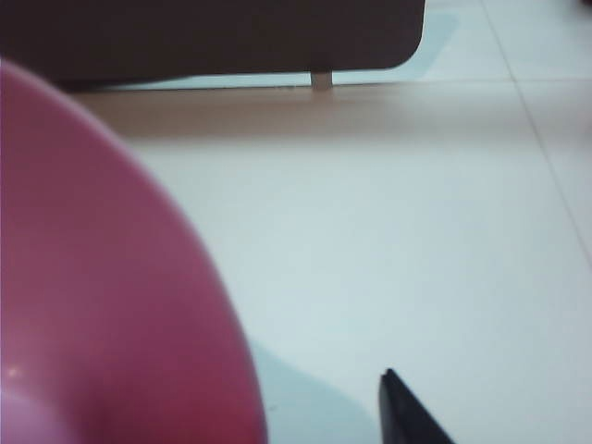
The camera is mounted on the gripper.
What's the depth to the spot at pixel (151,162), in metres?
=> 0.408
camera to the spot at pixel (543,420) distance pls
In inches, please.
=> 8.4
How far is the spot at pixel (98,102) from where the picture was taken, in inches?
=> 19.8
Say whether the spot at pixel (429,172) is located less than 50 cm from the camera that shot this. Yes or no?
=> yes
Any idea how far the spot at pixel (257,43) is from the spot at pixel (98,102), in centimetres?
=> 21.1
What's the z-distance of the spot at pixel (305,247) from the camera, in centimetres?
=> 31.2
